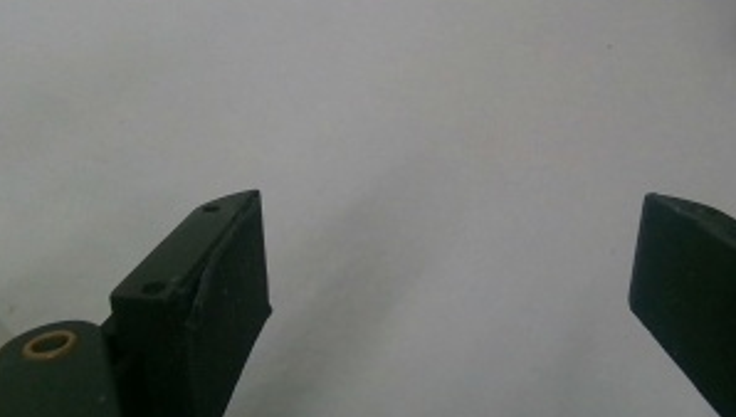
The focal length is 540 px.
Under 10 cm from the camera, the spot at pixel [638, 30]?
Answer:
no
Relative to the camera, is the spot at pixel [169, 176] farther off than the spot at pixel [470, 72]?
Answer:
no
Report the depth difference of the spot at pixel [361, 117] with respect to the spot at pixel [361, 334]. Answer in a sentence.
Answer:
The camera's distance to the spot at pixel [361, 117] is greater than its distance to the spot at pixel [361, 334] by 3 cm.
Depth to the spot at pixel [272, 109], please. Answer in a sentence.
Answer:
The spot at pixel [272, 109] is at a depth of 18 cm.
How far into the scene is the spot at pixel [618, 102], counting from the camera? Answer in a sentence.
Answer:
From the lens, the spot at pixel [618, 102] is about 21 cm away.
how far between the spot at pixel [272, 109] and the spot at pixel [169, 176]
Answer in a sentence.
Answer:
Measured in 3D, the distance from the spot at pixel [272, 109] to the spot at pixel [169, 176] is 4 cm.
